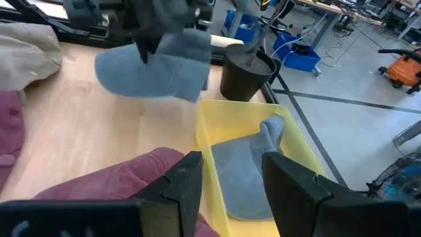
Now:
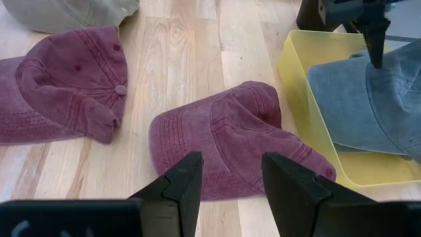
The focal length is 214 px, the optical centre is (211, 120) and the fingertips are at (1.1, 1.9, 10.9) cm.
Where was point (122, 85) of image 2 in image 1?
[11, 154]
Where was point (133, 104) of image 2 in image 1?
[22, 174]
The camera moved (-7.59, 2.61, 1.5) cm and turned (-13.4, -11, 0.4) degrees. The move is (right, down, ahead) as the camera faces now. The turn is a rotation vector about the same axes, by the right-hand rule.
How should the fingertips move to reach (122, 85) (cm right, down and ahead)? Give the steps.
In image 1: (11, 154)
Lens distortion: small
With the camera's turn undone = (11, 154) rotated by (13.4, 11, -0.4) degrees = (78, 103)
Shift in x = 78 − 122 = -44 px
Pixels from centre = 78 − 211 = -133 px
Depth = (focal length × move right − pixels from centre × move ahead) / shift = (214 × (-7.59) − (-133) × 1.5) / (-44) = (-1624.26 − (-199.5)) / (-44) = -1424.76 / (-44) = 32.4 cm
Right of the camera ≈ -13.6 cm
Down from the camera ≈ -5.3 cm
From the fingertips = (right, down, depth) − fingertips = (-13.6, -5.3, 32.4) − (1.1, 1.9, 10.9) = (-14.7, -7.2, 21.5) cm
If I closed now, would that point be between the fingertips? no
